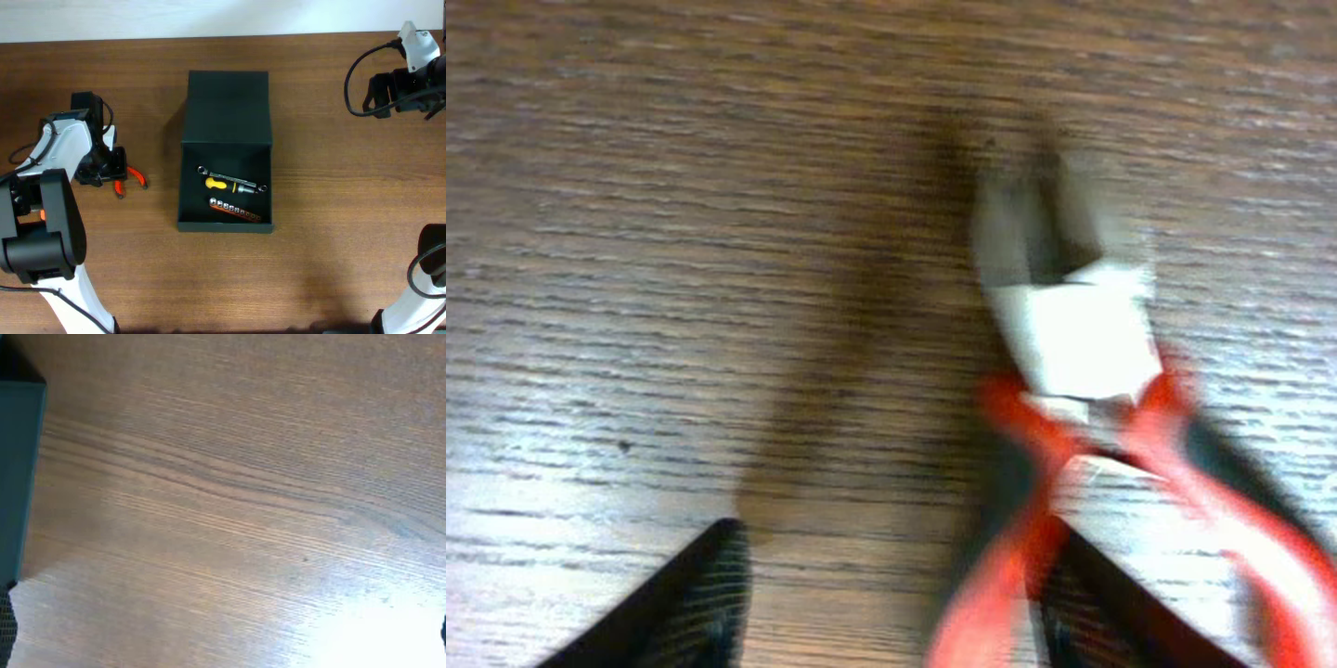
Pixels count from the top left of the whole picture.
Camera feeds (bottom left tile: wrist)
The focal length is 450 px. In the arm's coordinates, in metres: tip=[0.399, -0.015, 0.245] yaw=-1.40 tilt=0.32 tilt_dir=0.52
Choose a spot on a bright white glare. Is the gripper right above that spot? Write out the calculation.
Bright white glare: pixel (370, 640)
Spot straight below the gripper: (266, 449)
Gap right in the picture: about 0.087 m
Gap up in the picture: about -0.155 m
Picture right, in the arm's axes = (cos(yaw), sin(yaw)) = (cos(-1.40), sin(-1.40)) = (0.170, -0.985)
Picture up, in the arm's axes = (-sin(yaw), cos(yaw)) = (0.985, 0.170)
Move = gap right * picture right + gap up * picture up = 0.087 * (0.170, -0.985) + (-0.155) * (0.985, 0.170) = (-0.138, -0.112) m
Target = tip + move = (0.399, -0.015) + (-0.138, -0.112) = (0.261, -0.127) m
Length of the move = sqrt((-0.138)^2 + (-0.112)^2) = 0.178 m
Lined up (within 0.02 m)? 0.178 >= 0.02, so no
